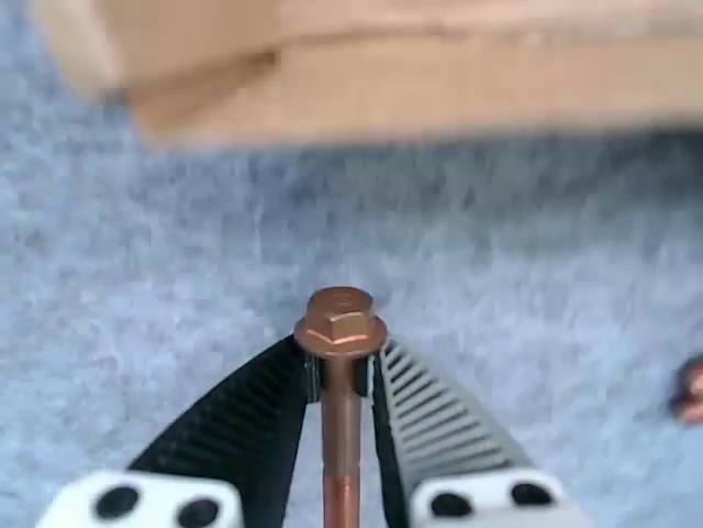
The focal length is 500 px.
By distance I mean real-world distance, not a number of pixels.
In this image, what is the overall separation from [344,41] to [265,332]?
0.07 metres

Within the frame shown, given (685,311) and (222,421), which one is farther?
(685,311)

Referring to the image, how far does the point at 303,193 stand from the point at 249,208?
0.50 inches

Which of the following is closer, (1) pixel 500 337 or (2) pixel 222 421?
(2) pixel 222 421

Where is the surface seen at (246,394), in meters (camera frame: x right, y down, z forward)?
(-0.019, 0.027, 0.099)

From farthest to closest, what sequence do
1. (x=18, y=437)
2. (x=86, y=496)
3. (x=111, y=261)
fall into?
(x=18, y=437)
(x=111, y=261)
(x=86, y=496)

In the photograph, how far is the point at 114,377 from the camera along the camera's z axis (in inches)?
5.41

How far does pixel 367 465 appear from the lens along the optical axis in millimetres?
157

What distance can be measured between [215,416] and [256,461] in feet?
0.04

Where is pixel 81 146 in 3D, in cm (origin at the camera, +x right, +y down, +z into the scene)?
(-5.4, -2.3, 10.4)

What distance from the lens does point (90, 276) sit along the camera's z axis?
4.75 inches

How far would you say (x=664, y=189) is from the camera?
104mm

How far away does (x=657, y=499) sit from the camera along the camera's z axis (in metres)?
0.16

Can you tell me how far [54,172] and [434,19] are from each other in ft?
0.27

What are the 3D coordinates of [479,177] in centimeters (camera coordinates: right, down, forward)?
(2.8, -1.7, 10.4)

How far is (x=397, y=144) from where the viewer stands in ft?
0.33

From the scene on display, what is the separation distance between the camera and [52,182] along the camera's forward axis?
10.8 centimetres

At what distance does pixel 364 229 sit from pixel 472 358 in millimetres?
47

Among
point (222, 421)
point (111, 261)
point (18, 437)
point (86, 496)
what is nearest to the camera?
point (86, 496)

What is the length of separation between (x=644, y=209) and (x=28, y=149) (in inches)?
5.14

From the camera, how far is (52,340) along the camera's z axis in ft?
0.43

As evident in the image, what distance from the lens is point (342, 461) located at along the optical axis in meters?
0.12

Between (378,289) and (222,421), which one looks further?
(378,289)
